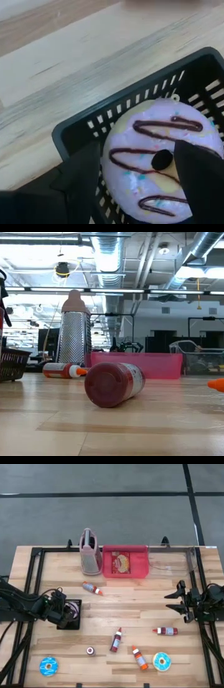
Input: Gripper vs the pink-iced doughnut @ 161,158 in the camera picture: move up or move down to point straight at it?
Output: down
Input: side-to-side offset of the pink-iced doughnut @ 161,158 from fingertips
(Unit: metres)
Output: right 0.014
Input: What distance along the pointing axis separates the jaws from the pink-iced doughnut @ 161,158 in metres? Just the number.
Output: 0.009
